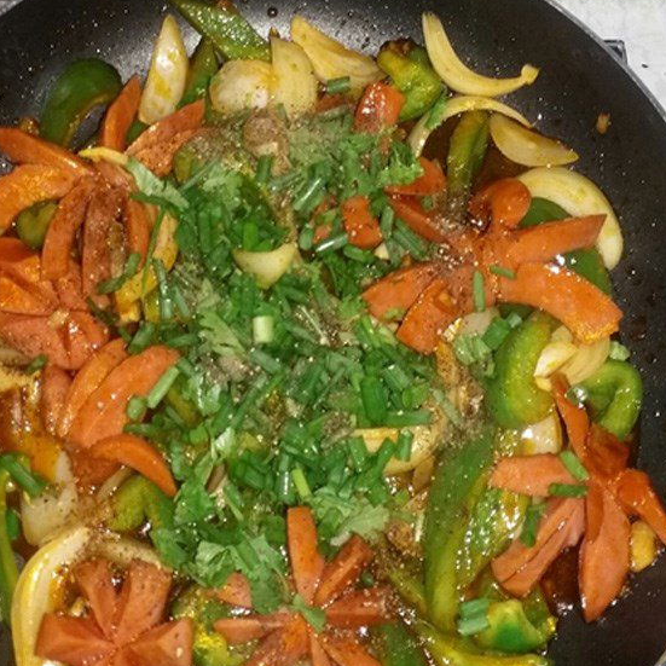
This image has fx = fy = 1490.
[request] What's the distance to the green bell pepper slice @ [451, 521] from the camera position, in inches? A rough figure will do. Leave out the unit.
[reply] 18
